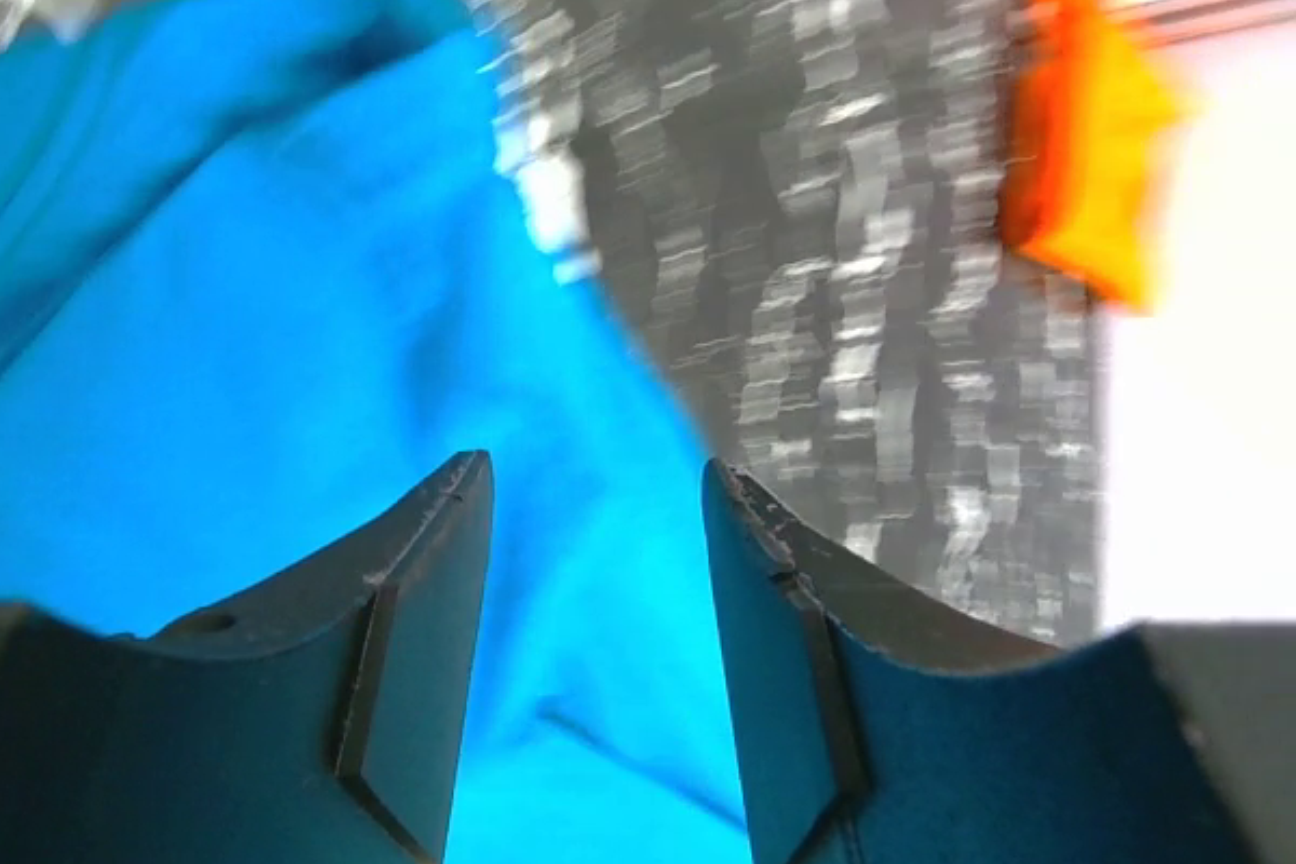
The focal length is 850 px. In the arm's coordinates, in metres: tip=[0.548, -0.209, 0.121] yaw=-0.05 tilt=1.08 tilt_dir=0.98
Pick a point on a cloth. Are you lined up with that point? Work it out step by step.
Cloth: pixel (232, 284)
Spot straight below the gripper: (331, 441)
Gap right in the image ≈ -0.027 m
Gap up in the image ≈ 0.040 m
Image right, in the arm's axes = (cos(yaw), sin(yaw)) = (cos(-0.05), sin(-0.05)) = (0.999, -0.050)
Image up, in the arm's axes = (-sin(yaw), cos(yaw)) = (0.050, 0.999)
Move = gap right × image right + gap up × image up = -0.027 × (0.999, -0.050) + 0.040 × (0.050, 0.999) = (-0.025, 0.041) m
New position = tip + move = (0.548, -0.209) + (-0.025, 0.041) = (0.523, -0.168) m
Length of the move = √((-0.025)² + 0.041²) = 0.048 m
Lined up (within 0.02 m)? 0.048 ≥ 0.02, so no
